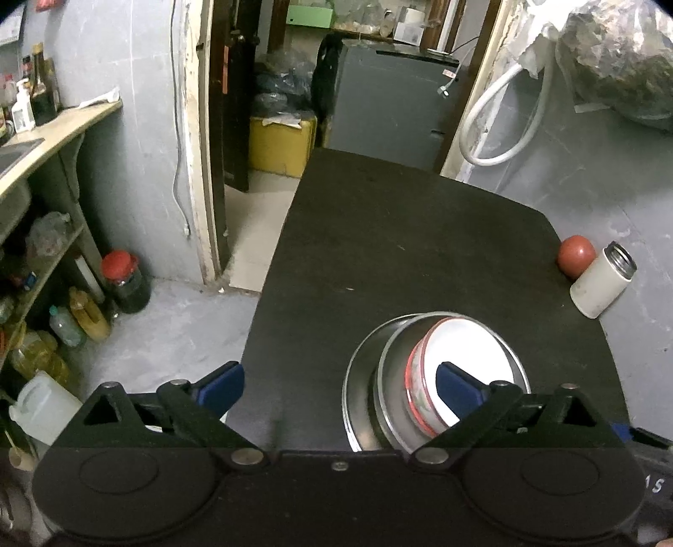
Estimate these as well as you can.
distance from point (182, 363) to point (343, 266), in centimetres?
It comes to 88.5 centimetres.
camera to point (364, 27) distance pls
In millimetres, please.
I'd say 1352 millimetres.
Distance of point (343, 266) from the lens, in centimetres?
It's 33.4 centimetres away.
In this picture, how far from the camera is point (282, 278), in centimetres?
Estimated at 30.8 centimetres.
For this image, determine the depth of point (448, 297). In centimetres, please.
Roughly 33.3 centimetres from the viewpoint.
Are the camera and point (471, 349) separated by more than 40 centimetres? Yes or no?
No
